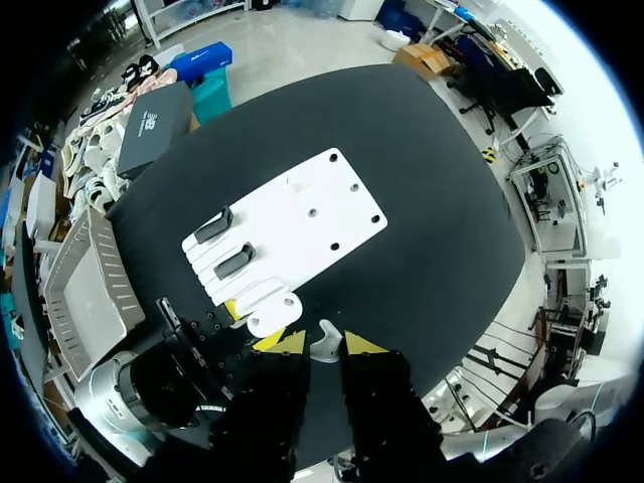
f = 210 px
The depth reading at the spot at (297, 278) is 30.7 cm.
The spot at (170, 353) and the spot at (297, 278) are 20.3 cm apart.
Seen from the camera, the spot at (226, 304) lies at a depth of 16.3 cm.
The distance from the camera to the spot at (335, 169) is 32.5 cm.
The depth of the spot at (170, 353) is 14.0 cm.
